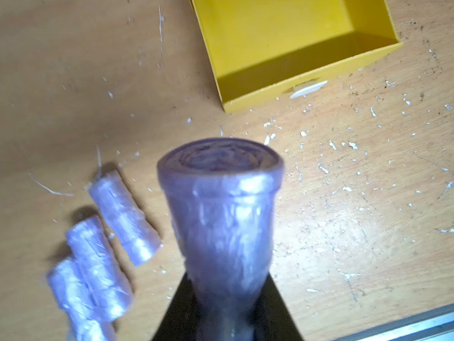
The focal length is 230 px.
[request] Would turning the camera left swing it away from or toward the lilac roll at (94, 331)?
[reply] Toward
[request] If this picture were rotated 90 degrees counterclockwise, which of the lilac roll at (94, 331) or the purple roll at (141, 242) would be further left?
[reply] The purple roll
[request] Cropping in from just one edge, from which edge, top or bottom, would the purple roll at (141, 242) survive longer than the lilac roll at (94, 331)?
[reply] Bottom
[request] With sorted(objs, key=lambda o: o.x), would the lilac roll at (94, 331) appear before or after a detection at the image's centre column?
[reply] Before
